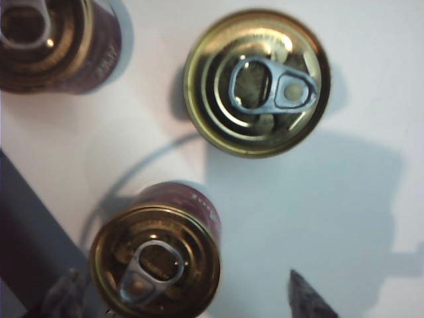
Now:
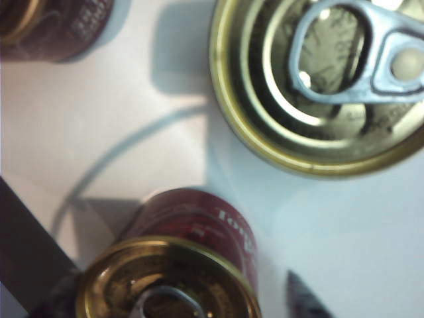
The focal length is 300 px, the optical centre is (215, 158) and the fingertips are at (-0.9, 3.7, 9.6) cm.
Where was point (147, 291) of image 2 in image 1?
[142, 245]
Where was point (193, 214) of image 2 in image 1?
[174, 193]
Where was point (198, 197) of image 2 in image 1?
[179, 185]
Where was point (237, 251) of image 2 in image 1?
[204, 216]
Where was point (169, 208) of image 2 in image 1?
[158, 190]
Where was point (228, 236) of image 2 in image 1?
[198, 207]
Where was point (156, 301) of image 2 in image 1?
[149, 253]
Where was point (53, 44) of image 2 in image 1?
[83, 81]
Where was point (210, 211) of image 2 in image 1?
[186, 193]
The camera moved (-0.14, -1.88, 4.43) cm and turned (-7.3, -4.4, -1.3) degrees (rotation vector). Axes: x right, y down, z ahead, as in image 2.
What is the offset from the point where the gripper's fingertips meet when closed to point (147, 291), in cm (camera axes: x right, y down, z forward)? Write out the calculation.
Match in image 1: (142, 245)
Lens distortion: small
Corrected for the turn = (142, 245) rotated by (7.3, 4.4, 1.3) degrees = (166, 202)
Parallax in y = 202 - 291 = -89 px
Pixels from centre = 202 - 158 = 44 px
Depth = (focal length * move down - pixels from centre * move ahead) / parallax = (300 * (-1.88) - 44 * 4.43) / (-89) = (-564 - 194.92) / (-89) = -758.92 / (-89) = 8.5 cm
Right of the camera = (x - centre x) * depth / focal length = (147 - 215) * 8.5 / 300 = -1.9 cm
Down from the camera = (y - centre y) * depth / focal length = (291 - 158) * 8.5 / 300 = 3.8 cm
From the fingertips = (right, down, depth) - fingertips = (-1.9, 3.8, 8.5) - (-0.9, 3.7, 9.6) = (-1.0, 0.1, -1.1) cm
Between the fingers? yes
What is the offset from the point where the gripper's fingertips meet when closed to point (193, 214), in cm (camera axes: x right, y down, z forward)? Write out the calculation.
Match in image 1: (174, 193)
Lens distortion: small
Corrected for the turn = (174, 193) rotated by (7.3, 4.4, 1.3) degrees = (197, 154)
Parallax in y = 154 - 214 = -60 px
Pixels from centre = 154 - 158 = -4 px
Depth = (focal length * move down - pixels from centre * move ahead) / parallax = (300 * (-1.88) - (-4) * 4.43) / (-60) = (-564 - (-17.72)) / (-60) = -546.28 / (-60) = 9.1 cm
Right of the camera = (x - centre x) * depth / focal length = (193 - 215) * 9.1 / 300 = -0.7 cm
Down from the camera = (y - centre y) * depth / focal length = (214 - 158) * 9.1 / 300 = 1.7 cm
From the fingertips = (right, down, depth) - fingertips = (-0.7, 1.7, 9.1) - (-0.9, 3.7, 9.6) = (0.2, -2.0, -0.5) cm
Between the fingers? no
